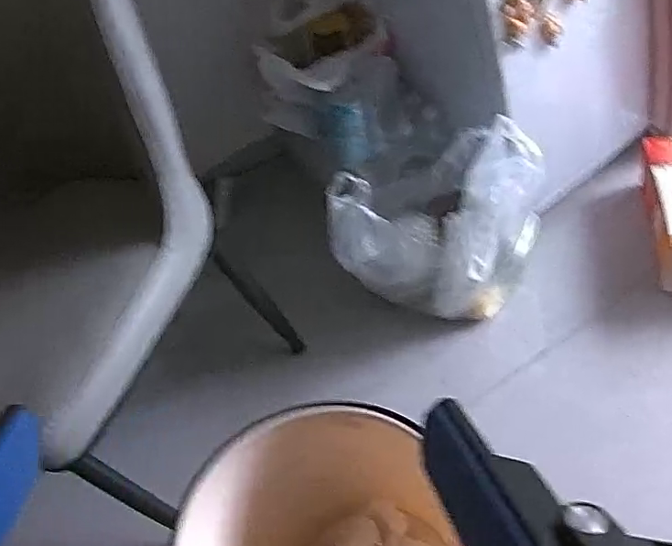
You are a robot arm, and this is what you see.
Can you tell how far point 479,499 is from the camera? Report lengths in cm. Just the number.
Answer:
8.9
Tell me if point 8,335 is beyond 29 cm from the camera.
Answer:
yep
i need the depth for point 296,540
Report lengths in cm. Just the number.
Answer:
57.8
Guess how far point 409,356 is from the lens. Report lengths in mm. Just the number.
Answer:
944
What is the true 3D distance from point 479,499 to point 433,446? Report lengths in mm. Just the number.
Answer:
19
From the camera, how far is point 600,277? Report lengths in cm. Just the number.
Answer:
93.0
